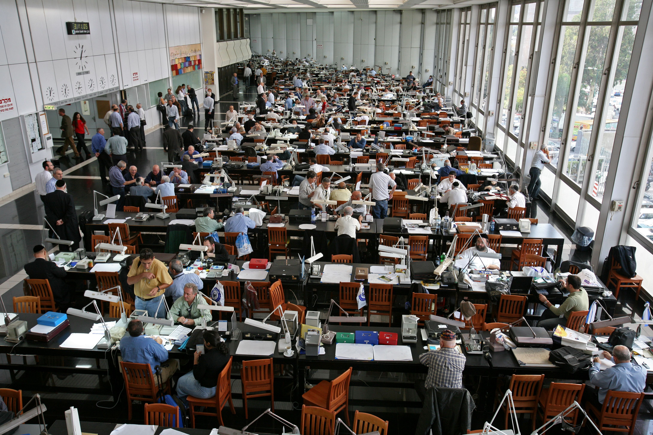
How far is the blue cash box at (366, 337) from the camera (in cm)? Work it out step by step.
Edges: (355, 337), (378, 338)
Physical size ≈ 27.4 cm
Size in pixels = √((378 - 355)² + (338 - 337)²) = 23 px
Focal length ≈ 480 px
Depth = focal length × physical size / size in pixels = 480 × 27.4 / 23 = 571.8 cm
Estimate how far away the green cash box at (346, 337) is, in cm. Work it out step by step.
Edges: (335, 337), (354, 337)
Physical size ≈ 22.2 cm
Size in pixels = 354 - 335 = 19 px
Depth = focal length × physical size / size in pixels = 480 × 22.2 / 19 = 560.8 cm
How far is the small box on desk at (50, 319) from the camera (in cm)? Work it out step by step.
Edges: (37, 323), (66, 315)
Physical size ≈ 36.9 cm
Size in pixels = √((66 - 37)² + (323 - 315)²) = 30 px
Depth = focal length × physical size / size in pixels = 480 × 36.9 / 30 = 590.4 cm
